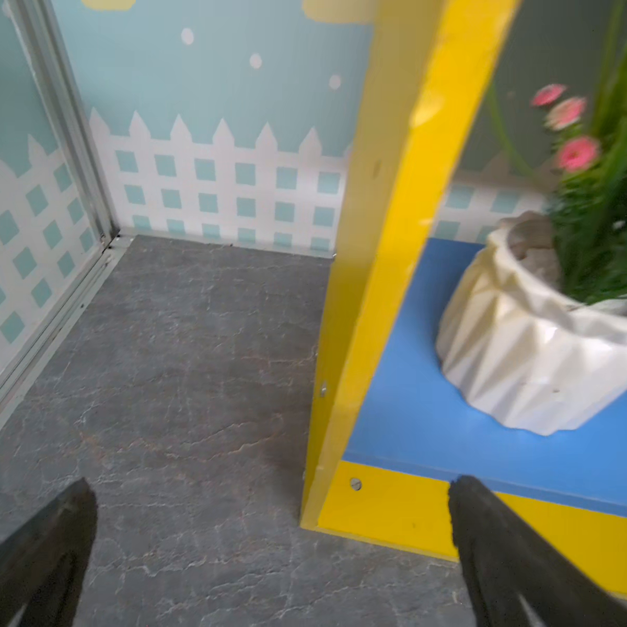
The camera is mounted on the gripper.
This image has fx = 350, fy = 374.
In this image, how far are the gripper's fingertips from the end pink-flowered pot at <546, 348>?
5.8 inches

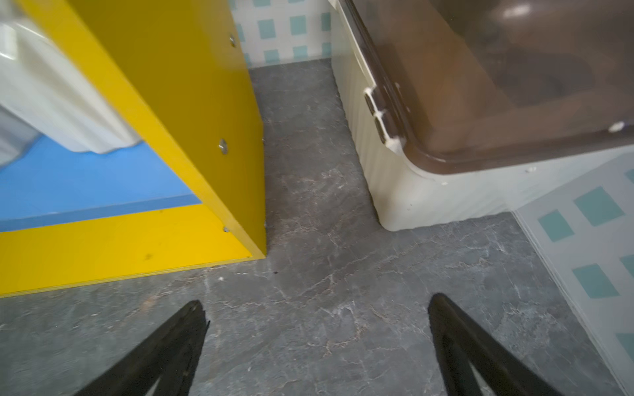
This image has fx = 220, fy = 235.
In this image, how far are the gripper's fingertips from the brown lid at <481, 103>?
5.0 inches

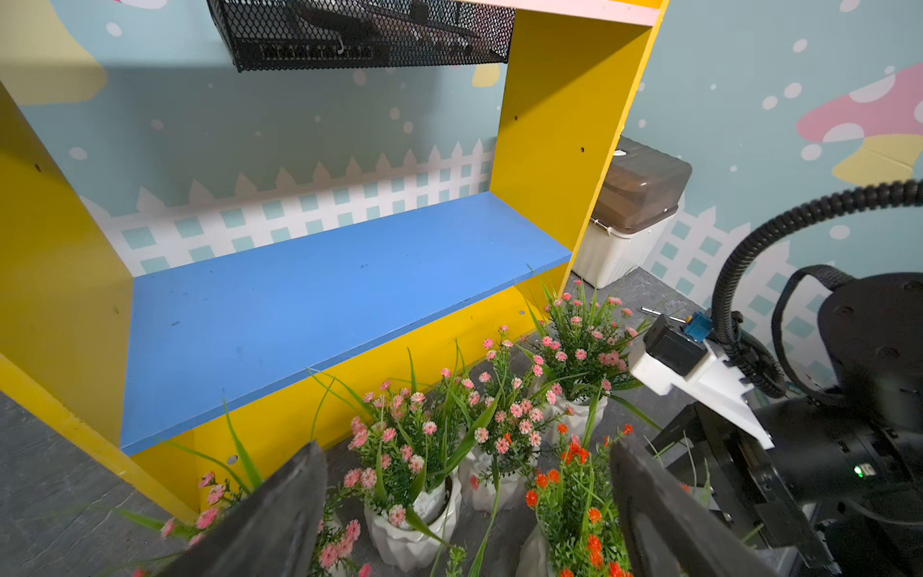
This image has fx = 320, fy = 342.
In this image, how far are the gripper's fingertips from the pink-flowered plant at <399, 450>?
6.1 inches

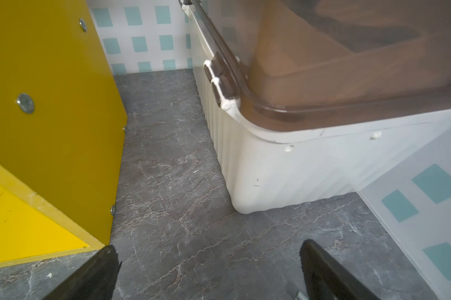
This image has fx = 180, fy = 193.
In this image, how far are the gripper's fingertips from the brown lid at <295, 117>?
3.4 inches

